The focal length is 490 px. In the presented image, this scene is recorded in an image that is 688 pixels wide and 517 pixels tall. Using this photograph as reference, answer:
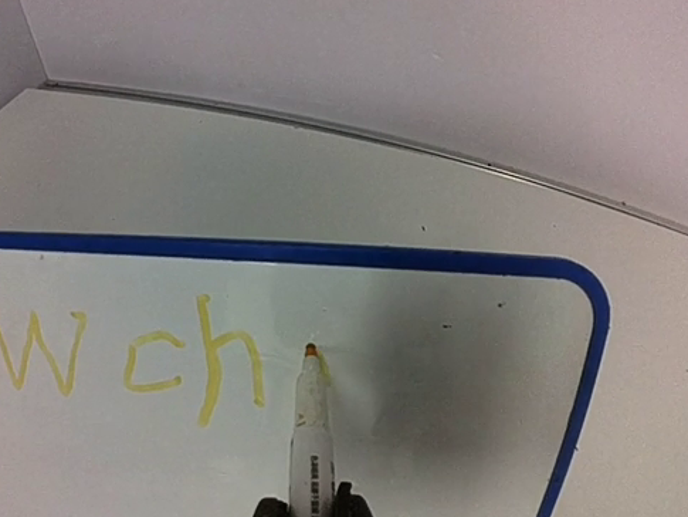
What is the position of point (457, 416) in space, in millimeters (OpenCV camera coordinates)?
(36, 49, 145)

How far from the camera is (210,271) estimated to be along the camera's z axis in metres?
0.138

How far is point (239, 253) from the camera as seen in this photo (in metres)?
0.136

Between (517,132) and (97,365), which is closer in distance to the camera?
(97,365)

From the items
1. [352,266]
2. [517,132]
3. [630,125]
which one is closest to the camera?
[352,266]

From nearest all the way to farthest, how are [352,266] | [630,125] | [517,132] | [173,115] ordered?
[352,266], [630,125], [517,132], [173,115]

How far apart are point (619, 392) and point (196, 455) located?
0.296 meters

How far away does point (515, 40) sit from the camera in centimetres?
39.5

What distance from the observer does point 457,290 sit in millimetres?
136

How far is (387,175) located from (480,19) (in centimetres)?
17.1

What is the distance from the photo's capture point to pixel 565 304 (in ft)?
0.445

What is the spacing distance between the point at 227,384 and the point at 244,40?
46.1cm

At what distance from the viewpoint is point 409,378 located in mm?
143

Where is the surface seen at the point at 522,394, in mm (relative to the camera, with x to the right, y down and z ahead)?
(56, 42, 143)

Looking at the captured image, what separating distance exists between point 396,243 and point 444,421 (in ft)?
0.859

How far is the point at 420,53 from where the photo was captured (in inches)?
17.39

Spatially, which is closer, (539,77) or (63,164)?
(539,77)

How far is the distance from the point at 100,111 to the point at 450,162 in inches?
17.03

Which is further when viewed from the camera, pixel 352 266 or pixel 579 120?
pixel 579 120

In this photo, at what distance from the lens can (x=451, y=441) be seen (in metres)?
0.148

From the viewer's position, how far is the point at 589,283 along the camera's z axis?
0.134 meters

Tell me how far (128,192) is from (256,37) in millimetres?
218

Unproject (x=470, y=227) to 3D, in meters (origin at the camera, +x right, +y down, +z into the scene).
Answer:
(0.109, -0.026, 0.412)
